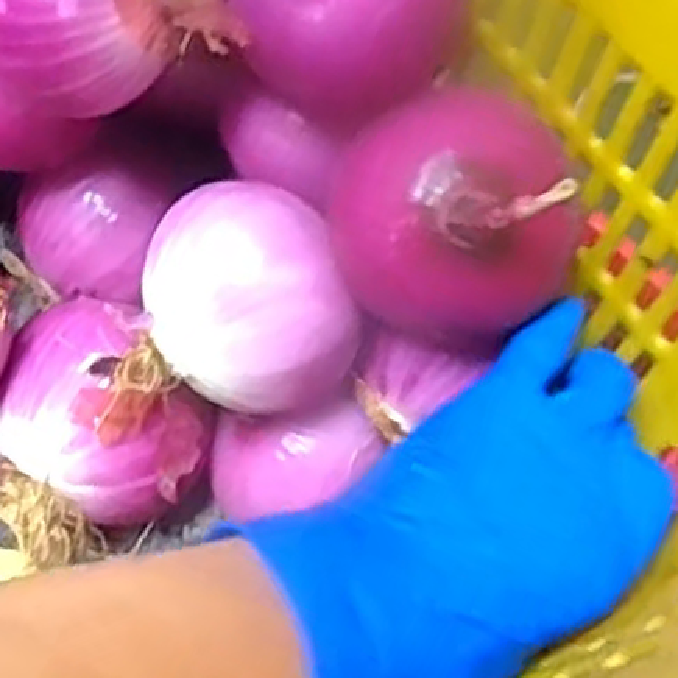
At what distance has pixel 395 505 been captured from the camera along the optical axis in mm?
329

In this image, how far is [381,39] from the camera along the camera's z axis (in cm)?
34.1

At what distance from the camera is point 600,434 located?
1.183 ft

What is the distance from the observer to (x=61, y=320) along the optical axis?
1.357 feet

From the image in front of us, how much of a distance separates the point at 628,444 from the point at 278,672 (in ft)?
0.487

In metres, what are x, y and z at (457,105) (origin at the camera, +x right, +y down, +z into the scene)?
(0.036, -0.072, 0.341)

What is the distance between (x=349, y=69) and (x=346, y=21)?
17mm

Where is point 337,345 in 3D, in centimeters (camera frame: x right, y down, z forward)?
(-0.1, 0.2, 37.3)

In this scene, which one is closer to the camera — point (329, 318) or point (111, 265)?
point (329, 318)

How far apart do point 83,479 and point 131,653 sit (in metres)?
0.163

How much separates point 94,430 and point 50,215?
9.1 centimetres

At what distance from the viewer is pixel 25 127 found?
1.296 ft

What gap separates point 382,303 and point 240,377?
5.3cm

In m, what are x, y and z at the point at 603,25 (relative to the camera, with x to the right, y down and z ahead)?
(0.075, -0.090, 0.320)

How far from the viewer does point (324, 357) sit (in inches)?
14.67

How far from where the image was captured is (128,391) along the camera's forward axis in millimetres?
384

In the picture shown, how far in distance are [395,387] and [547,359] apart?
2.37 inches

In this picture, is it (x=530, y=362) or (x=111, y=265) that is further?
(x=111, y=265)

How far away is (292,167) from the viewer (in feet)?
1.296

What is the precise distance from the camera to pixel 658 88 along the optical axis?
12.49 inches
